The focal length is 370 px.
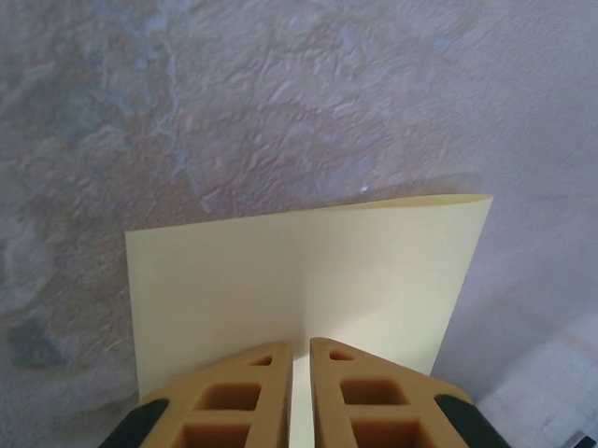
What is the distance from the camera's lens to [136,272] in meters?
0.064

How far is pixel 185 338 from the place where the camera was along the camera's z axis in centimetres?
7.5

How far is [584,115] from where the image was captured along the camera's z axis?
0.130m

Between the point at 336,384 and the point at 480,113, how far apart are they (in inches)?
3.14

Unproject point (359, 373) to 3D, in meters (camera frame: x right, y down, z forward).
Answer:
(0.013, 0.030, 0.072)

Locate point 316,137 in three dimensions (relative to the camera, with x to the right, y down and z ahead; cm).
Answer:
(0.4, -1.7, 7.4)

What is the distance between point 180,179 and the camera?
0.205ft

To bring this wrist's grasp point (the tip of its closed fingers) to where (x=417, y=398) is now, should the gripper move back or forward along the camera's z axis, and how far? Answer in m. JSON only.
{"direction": "back", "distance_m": 0.031}

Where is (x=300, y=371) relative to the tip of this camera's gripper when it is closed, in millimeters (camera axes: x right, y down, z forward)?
(1, 7, 6)

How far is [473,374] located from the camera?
0.549 ft

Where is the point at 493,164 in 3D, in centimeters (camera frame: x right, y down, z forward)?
(6.1, -1.8, 11.1)

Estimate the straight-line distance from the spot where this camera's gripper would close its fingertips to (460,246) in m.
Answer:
0.062

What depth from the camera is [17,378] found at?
0.199 feet

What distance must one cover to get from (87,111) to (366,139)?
0.054m

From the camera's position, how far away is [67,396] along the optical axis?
0.067m

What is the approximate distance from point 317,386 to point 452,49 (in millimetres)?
80

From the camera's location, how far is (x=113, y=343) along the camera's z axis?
0.067 m

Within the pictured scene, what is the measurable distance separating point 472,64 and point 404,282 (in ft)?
0.199

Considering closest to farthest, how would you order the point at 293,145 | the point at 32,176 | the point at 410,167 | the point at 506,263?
1. the point at 32,176
2. the point at 293,145
3. the point at 410,167
4. the point at 506,263

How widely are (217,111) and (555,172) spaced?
0.434 feet

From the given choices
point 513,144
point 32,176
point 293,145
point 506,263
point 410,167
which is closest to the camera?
point 32,176

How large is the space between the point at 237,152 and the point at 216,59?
0.016m

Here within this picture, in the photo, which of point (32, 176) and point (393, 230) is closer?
point (32, 176)

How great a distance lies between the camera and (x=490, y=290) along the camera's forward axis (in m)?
0.143

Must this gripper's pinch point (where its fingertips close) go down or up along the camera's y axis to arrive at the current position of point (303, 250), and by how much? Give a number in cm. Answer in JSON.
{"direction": "up", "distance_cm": 2.8}

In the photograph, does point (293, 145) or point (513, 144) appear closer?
point (293, 145)

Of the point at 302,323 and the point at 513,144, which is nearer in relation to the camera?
the point at 302,323
